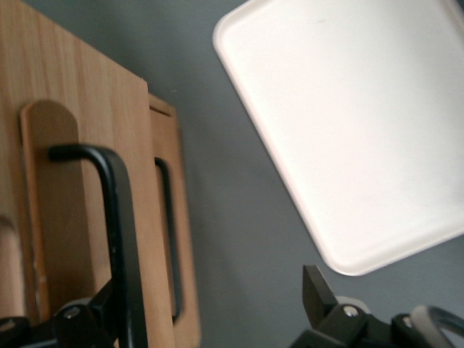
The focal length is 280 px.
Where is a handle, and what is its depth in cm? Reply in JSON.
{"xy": [160, 163], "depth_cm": 27.6}
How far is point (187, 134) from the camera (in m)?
0.393
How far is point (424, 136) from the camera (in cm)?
33.8
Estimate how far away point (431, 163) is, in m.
0.337
